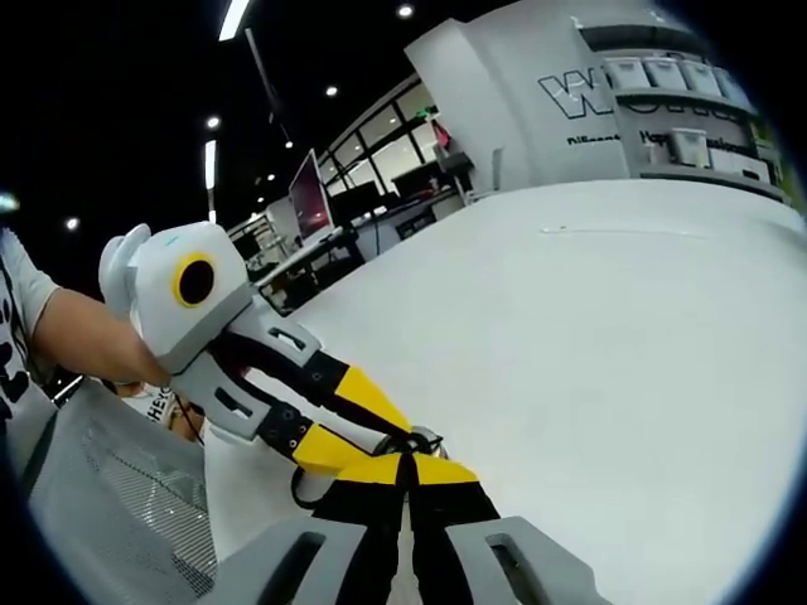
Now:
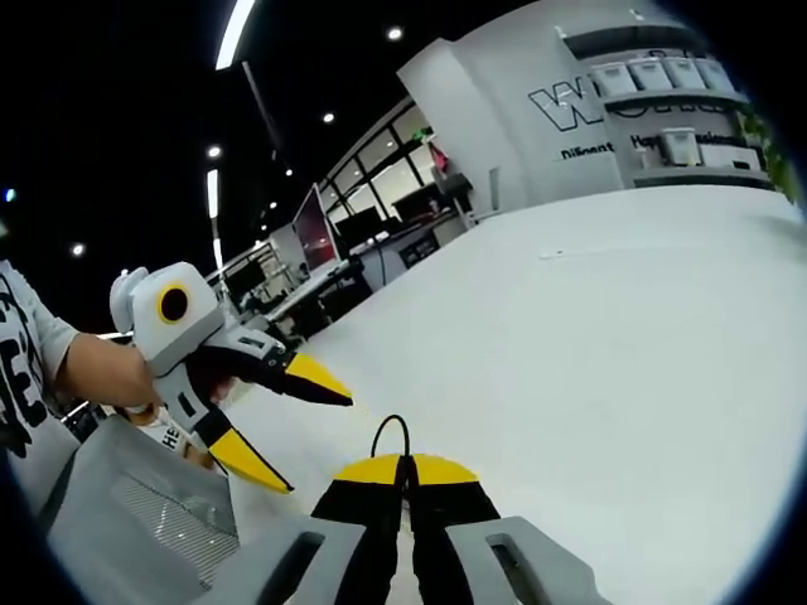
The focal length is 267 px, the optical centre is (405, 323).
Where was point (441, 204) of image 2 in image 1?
[442, 182]
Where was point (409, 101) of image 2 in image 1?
[415, 79]
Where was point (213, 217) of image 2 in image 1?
[210, 188]
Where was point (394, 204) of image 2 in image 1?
[393, 180]
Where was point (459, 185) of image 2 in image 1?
[461, 164]
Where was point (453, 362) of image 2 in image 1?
[446, 328]
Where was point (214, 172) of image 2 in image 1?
[212, 143]
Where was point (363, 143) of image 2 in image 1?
[365, 118]
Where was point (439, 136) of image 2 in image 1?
[443, 115]
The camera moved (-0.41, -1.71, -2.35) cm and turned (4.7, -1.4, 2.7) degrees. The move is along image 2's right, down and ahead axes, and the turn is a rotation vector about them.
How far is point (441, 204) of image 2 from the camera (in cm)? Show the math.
In image 1: (442, 182)
Lens distortion: too large to triangulate
Depth ≈ 242.2 cm
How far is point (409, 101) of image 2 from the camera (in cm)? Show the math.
In image 1: (415, 79)
Lens distortion: too large to triangulate
Depth ≈ 244.7 cm
